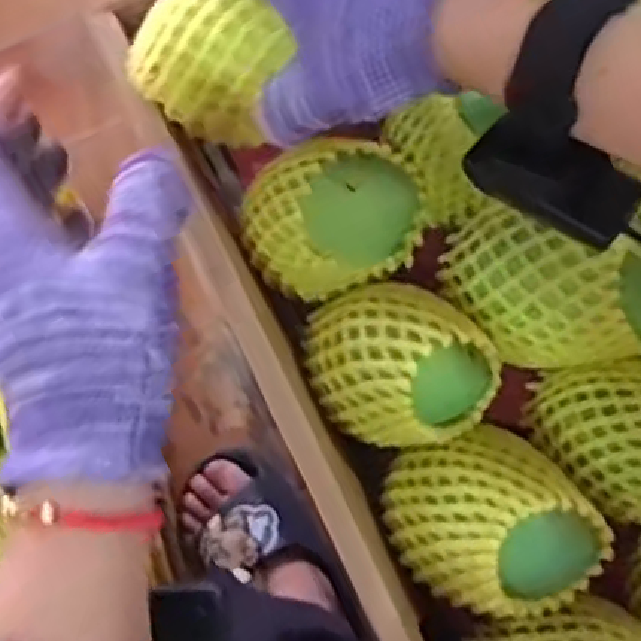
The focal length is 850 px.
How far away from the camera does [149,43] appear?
14.72 inches

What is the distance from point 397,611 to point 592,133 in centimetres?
19.3

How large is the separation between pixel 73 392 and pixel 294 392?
0.391ft

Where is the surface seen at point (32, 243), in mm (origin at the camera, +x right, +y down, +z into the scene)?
(-86, -24, 264)

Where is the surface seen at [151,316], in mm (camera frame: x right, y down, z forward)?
(-49, -2, 255)

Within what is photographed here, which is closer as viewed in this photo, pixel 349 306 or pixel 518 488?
pixel 518 488

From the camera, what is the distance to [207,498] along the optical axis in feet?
2.502

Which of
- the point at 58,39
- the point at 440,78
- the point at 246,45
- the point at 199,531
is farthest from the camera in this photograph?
the point at 58,39

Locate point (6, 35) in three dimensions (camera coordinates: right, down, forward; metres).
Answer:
(-0.353, -0.325, 0.978)

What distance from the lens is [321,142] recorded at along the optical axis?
38.4 centimetres

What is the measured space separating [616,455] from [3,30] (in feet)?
2.892

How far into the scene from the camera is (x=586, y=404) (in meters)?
0.369

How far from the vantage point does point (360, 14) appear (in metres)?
0.318

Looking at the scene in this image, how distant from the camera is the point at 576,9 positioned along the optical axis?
1.001 ft

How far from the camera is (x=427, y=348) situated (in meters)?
0.346

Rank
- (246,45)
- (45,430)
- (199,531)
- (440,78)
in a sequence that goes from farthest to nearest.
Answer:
(199,531), (246,45), (440,78), (45,430)

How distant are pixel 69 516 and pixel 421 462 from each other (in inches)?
6.75

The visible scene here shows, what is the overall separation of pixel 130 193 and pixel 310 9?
119 millimetres

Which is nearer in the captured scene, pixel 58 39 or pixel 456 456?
pixel 456 456

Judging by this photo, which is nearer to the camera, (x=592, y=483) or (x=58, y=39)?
(x=592, y=483)

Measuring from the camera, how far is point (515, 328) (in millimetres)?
373

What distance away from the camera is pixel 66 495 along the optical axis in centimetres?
25.3

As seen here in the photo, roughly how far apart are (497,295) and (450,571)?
0.388 feet
